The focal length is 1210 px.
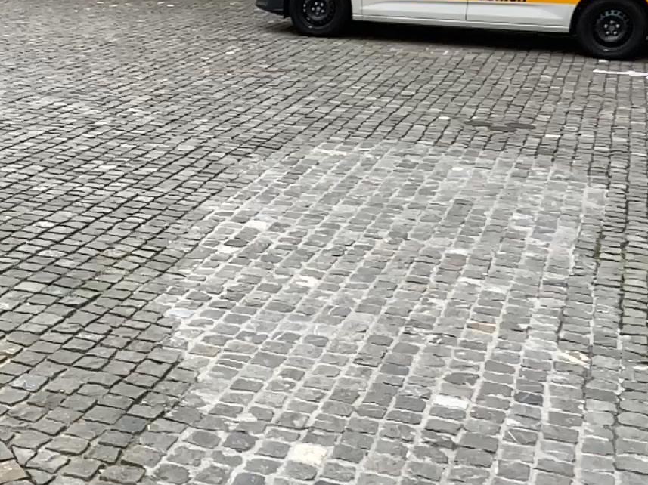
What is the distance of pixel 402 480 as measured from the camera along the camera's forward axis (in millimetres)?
3404

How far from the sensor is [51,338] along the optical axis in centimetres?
419

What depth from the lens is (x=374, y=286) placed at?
198 inches

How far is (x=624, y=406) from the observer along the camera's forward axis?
407 centimetres

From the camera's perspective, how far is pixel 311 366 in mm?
4142
